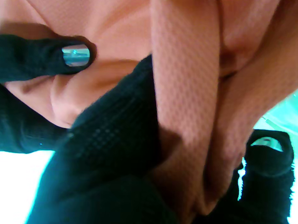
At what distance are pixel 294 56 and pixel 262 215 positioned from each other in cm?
7.9

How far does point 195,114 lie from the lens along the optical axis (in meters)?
0.060

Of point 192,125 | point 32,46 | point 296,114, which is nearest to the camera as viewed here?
point 192,125

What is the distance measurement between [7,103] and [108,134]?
0.361 ft

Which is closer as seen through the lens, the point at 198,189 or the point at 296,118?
the point at 198,189

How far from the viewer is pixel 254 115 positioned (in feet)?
0.200

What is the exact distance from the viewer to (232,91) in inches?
2.54

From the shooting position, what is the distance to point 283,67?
0.059 metres

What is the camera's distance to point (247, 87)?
0.204 feet

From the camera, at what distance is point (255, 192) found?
3.69 inches

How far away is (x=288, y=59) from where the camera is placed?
0.058 metres

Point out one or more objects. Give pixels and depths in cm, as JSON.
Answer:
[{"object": "shirt", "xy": [187, 79], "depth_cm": 5.8}]

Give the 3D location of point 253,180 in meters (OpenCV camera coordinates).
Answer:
(0.062, 0.040, 0.097)

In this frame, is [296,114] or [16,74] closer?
[16,74]

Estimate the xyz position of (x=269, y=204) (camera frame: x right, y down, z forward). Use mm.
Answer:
(66, 50, 88)

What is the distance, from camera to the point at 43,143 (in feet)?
0.464

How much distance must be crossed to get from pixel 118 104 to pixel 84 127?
0.014m
